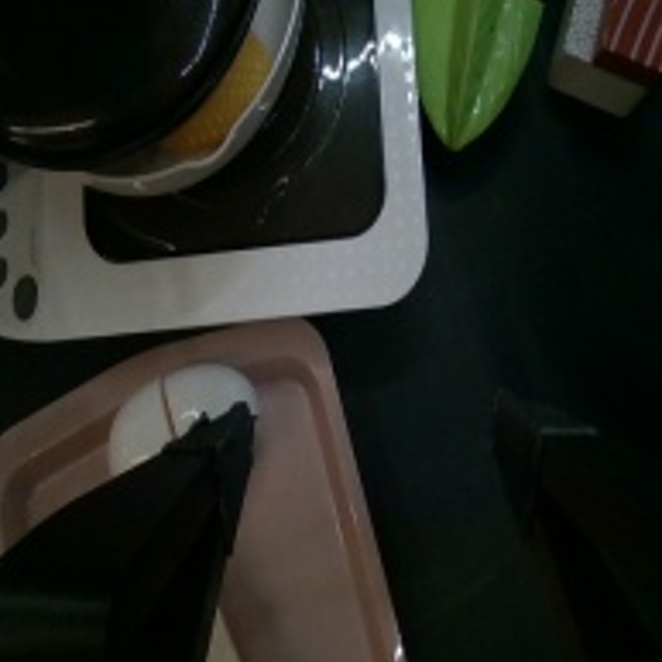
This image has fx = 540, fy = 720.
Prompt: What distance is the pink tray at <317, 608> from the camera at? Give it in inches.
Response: 8.2 in

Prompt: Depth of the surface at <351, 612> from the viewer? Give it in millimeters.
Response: 207 mm

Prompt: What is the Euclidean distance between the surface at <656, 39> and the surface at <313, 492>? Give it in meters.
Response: 0.177 m

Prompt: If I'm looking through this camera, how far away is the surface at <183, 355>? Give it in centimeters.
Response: 21.5 cm

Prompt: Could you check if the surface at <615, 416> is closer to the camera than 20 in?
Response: Yes

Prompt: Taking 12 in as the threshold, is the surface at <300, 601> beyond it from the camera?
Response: No

